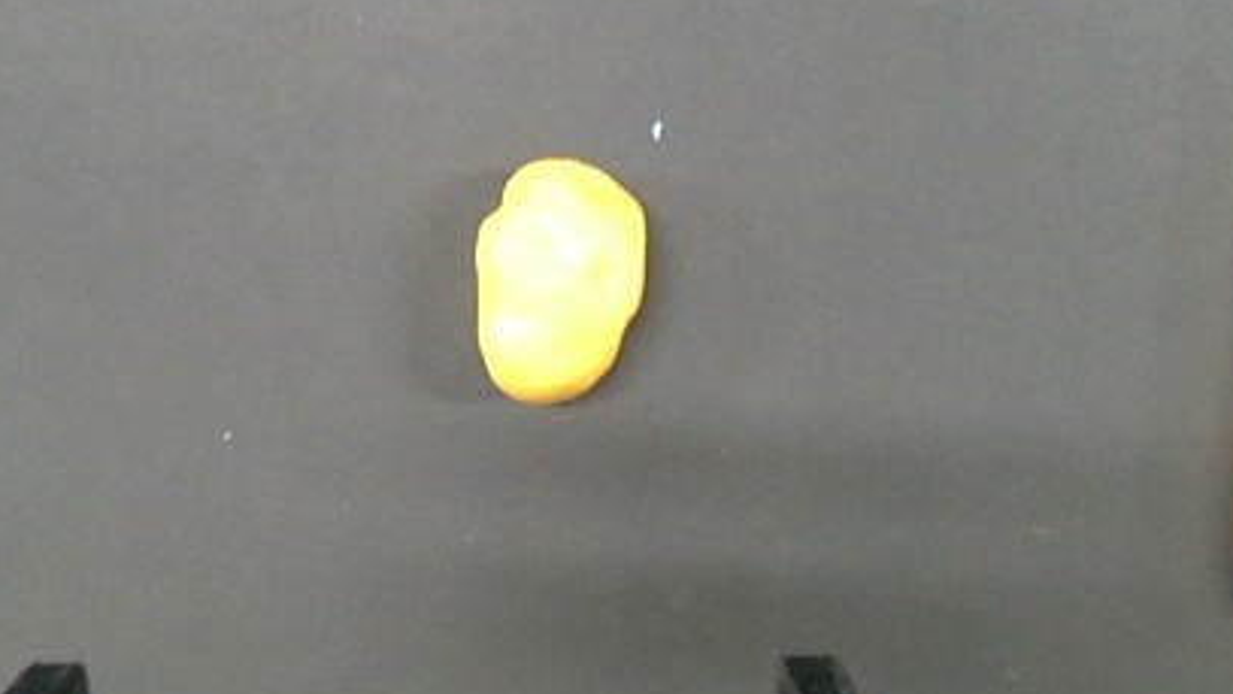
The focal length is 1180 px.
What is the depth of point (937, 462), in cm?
49.0
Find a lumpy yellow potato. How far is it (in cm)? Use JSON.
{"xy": [558, 250], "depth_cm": 42.9}
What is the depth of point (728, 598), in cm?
50.0
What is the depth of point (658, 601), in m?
0.501
